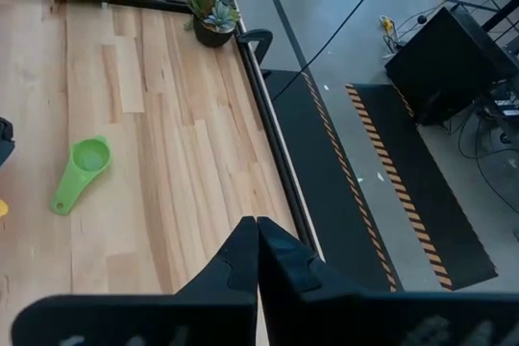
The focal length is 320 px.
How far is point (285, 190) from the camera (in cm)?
63.0
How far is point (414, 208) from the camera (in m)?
1.92
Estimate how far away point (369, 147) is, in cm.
203.2
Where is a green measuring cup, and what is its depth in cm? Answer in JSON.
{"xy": [90, 153], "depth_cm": 51.6}
